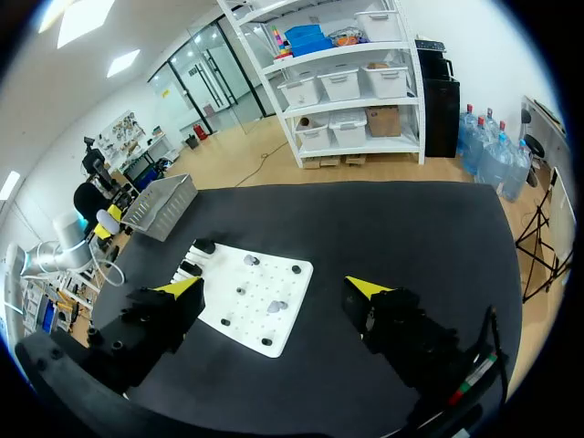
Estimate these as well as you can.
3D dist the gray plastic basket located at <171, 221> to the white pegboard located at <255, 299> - 407 mm
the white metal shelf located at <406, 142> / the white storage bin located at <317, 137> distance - 789 mm
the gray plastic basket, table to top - 77 mm
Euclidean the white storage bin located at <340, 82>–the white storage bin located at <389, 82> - 346 mm
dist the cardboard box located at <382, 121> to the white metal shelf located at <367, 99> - 319 mm
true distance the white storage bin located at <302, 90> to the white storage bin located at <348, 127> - 456 mm
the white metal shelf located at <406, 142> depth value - 1295 mm
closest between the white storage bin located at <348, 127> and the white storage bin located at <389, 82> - The white storage bin located at <389, 82>
